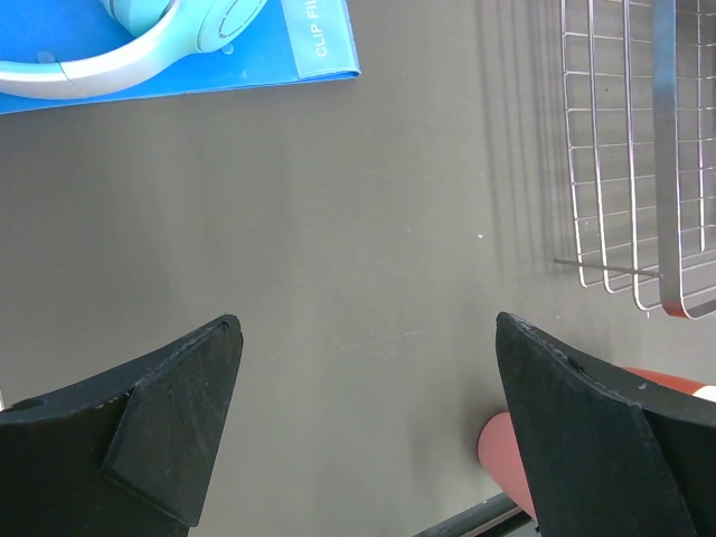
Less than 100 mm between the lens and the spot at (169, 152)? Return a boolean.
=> false
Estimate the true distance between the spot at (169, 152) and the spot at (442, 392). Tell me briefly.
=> Best guess: 256 mm.
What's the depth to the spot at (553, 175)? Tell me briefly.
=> Maybe 384 mm.
